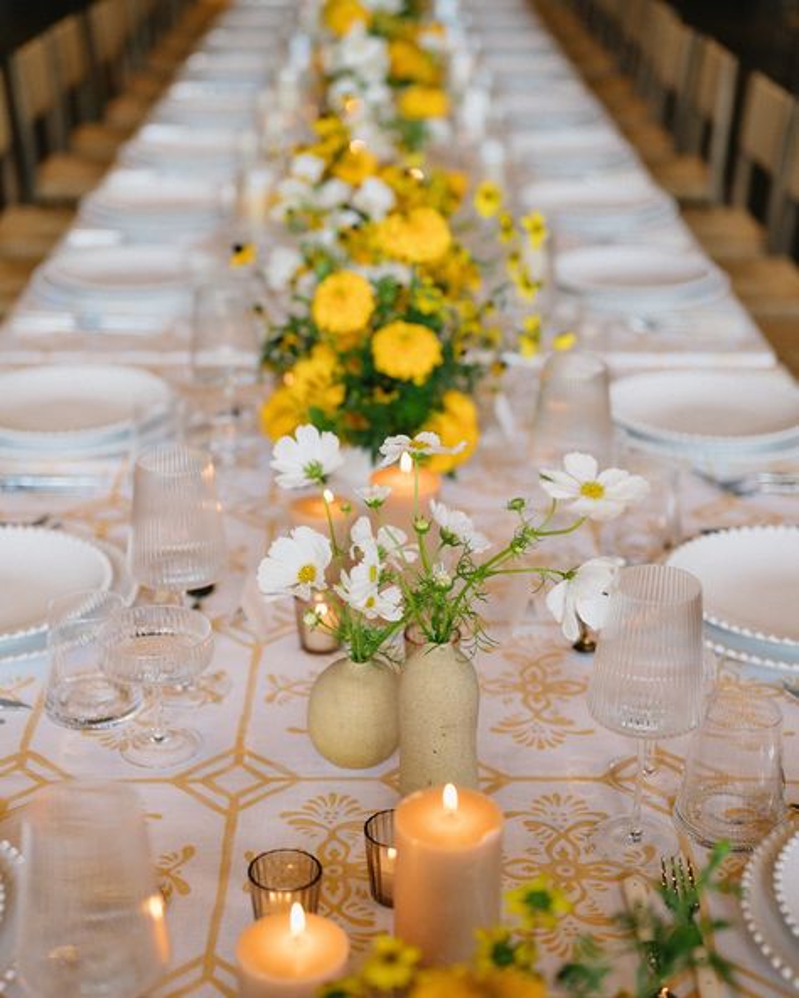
How far off is the wine glass at pixel (646,680) from whoever took this picture (meters)? 1.5
Need depth of the ceramic dinner plate at pixel (638,275) from the camera. Report lengths in meters. 3.1
Does the lit pillar candle at pixel (447,870) fit in 0.054 m of space side to side? no
